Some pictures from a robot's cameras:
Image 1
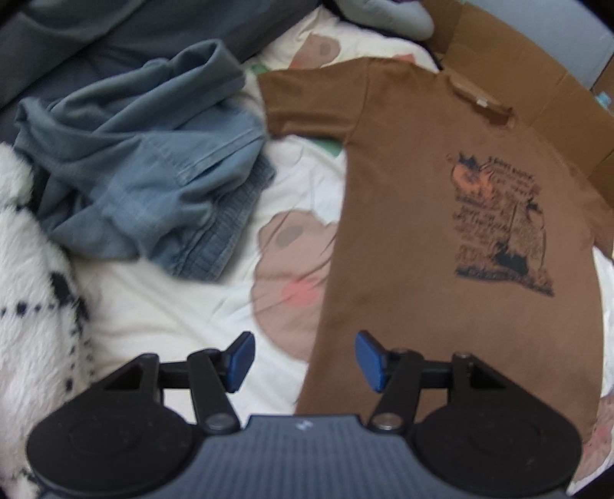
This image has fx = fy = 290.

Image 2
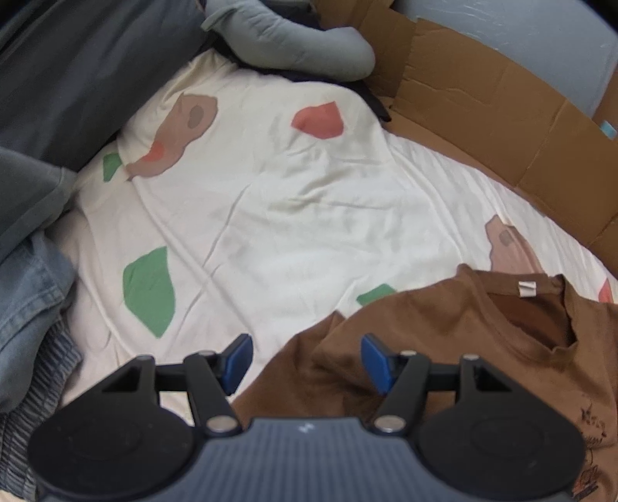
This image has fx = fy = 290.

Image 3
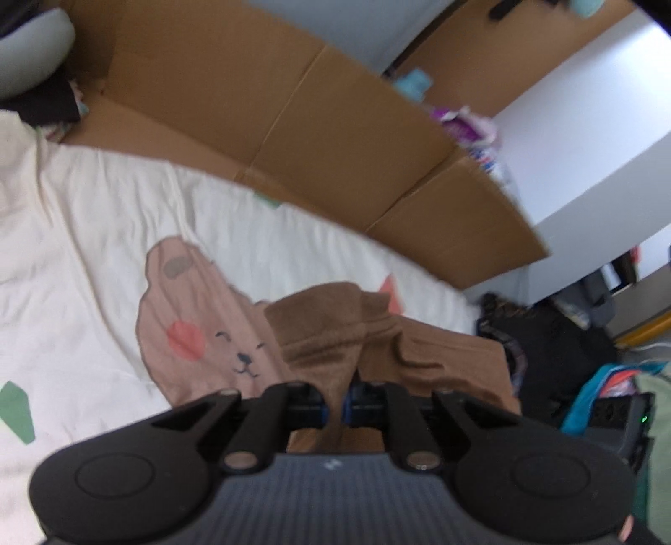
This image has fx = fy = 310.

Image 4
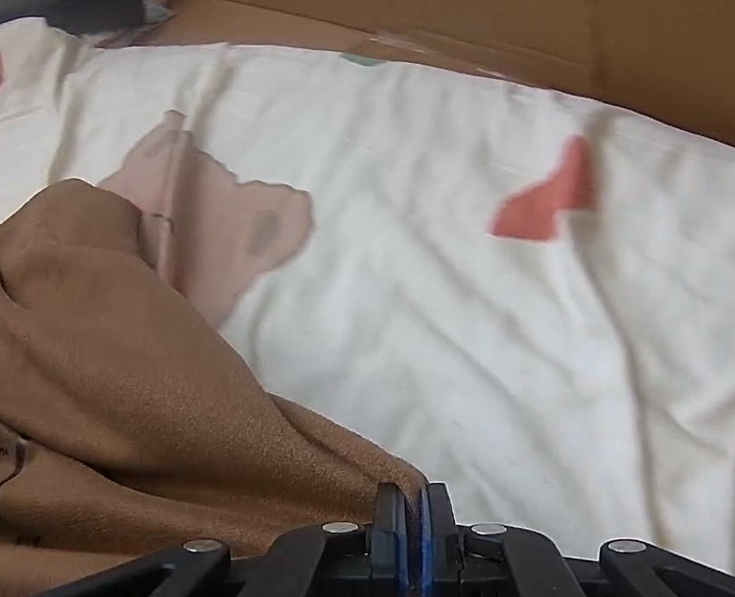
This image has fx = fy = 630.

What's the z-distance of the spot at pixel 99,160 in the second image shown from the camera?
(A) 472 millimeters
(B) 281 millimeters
(B) 281 millimeters
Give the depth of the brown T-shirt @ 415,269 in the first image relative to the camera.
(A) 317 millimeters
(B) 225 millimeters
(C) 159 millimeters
(A) 317 millimeters
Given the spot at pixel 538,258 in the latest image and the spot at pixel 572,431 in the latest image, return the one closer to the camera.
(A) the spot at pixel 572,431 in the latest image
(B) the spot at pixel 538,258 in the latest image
(A) the spot at pixel 572,431 in the latest image
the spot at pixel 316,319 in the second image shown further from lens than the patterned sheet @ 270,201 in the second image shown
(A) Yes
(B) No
(B) No
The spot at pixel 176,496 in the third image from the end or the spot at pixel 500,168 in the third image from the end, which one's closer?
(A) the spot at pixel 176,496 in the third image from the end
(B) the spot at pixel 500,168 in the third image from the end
(A) the spot at pixel 176,496 in the third image from the end
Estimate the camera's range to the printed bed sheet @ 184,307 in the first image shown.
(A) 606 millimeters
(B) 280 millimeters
(B) 280 millimeters
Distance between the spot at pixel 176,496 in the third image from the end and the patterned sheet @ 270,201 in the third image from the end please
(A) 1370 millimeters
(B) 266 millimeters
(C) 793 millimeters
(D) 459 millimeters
(B) 266 millimeters
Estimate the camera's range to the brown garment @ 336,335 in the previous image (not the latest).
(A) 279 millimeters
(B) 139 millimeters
(B) 139 millimeters
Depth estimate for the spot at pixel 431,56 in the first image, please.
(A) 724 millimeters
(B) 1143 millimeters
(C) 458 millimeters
(C) 458 millimeters
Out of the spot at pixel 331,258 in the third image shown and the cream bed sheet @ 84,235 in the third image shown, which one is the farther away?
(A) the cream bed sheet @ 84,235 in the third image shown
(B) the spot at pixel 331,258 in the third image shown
(B) the spot at pixel 331,258 in the third image shown
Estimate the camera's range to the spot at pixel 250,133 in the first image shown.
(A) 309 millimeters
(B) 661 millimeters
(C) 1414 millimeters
(A) 309 millimeters
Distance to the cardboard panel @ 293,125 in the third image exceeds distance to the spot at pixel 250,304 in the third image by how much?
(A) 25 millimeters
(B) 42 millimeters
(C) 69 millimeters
(C) 69 millimeters
